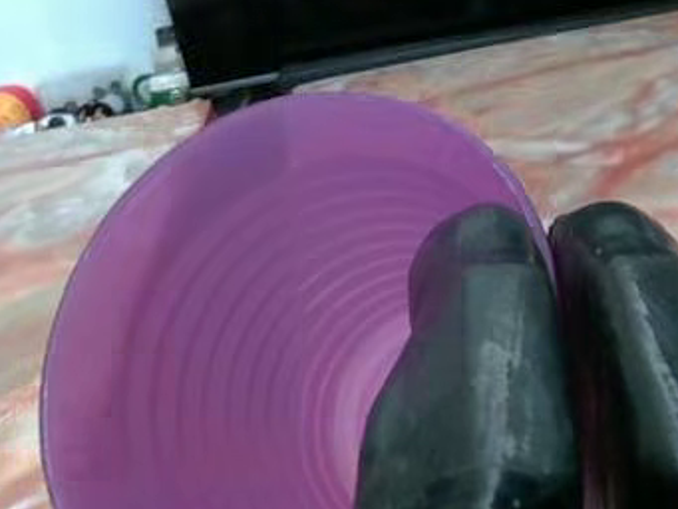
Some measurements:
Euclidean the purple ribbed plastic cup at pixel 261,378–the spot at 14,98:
47.1 inches.
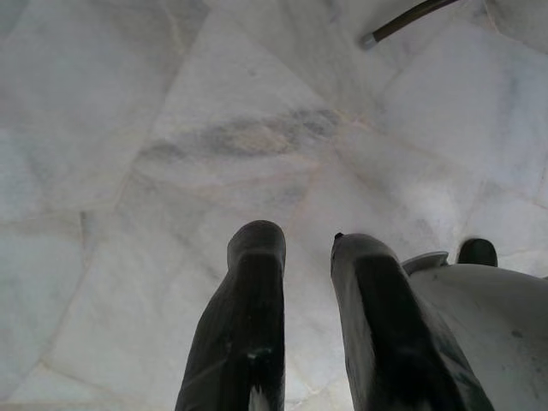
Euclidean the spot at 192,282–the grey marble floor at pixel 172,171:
8.5 inches.
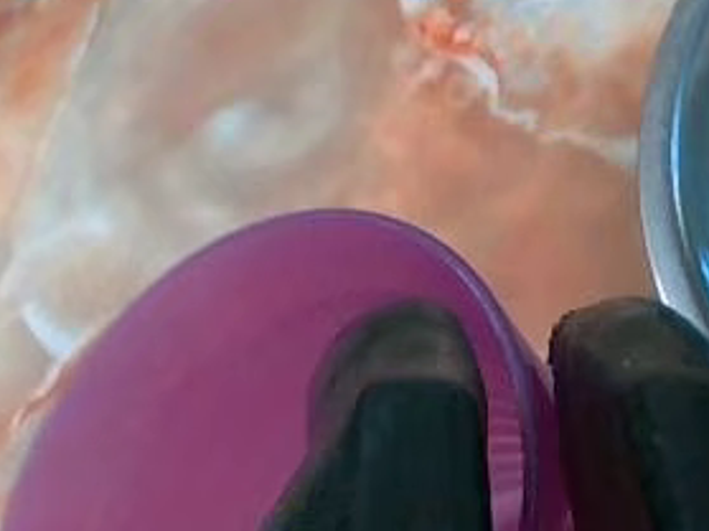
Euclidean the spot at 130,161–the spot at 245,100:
1.5 inches.
